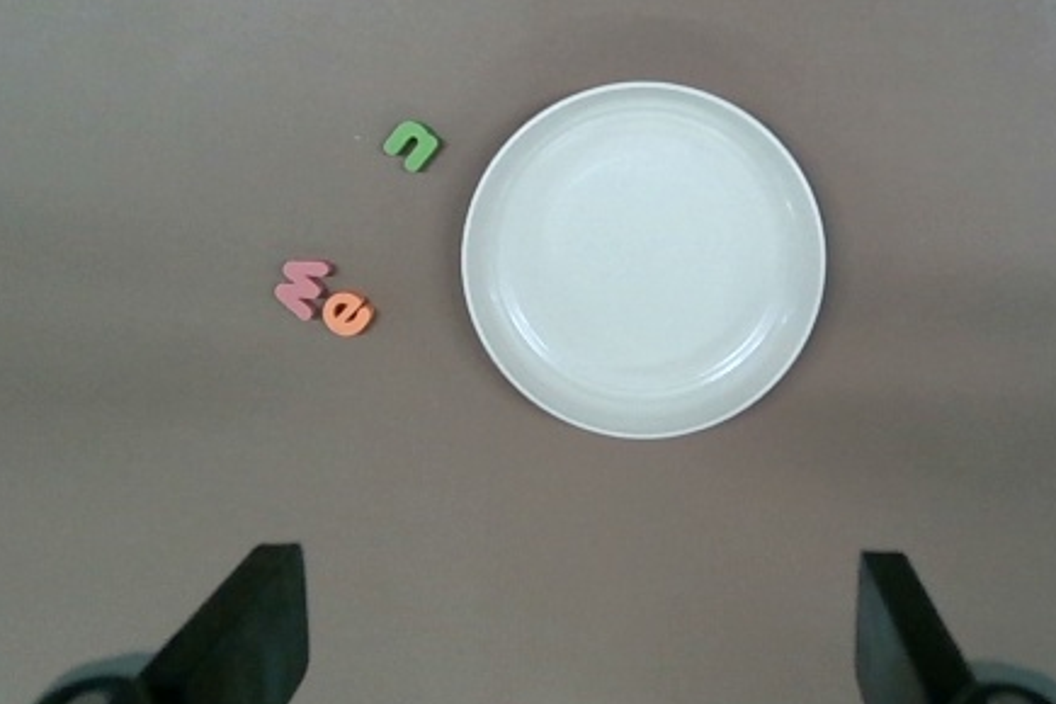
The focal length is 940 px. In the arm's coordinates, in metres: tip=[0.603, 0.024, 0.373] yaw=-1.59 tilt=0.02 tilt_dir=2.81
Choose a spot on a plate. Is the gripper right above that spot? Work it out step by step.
Plate: at (642, 239)
Going straight down, the gripper lands at: (629, 249)
Error right in the image ~ 0.007 m
Error up in the image ~ 0.005 m
Image right, in the arm's axes = (cos(yaw), sin(yaw)) = (cos(-1.59), sin(-1.59)) = (-0.019, -1.000)
Image up, in the arm's axes = (-sin(yaw), cos(yaw)) = (1.000, -0.019)
Move = error right * image right + error up * image up = 0.007 * (-0.019, -1.000) + 0.005 * (1.000, -0.019) = (0.005, -0.007) m
Goal = tip + move = (0.603, 0.024) + (0.005, -0.007) = (0.608, 0.017) m
Distance to move = sqrt(0.005**2 + (-0.007)**2) = 0.009 m
Lined up (within 0.02 m)? 0.009 < 0.02, so yes
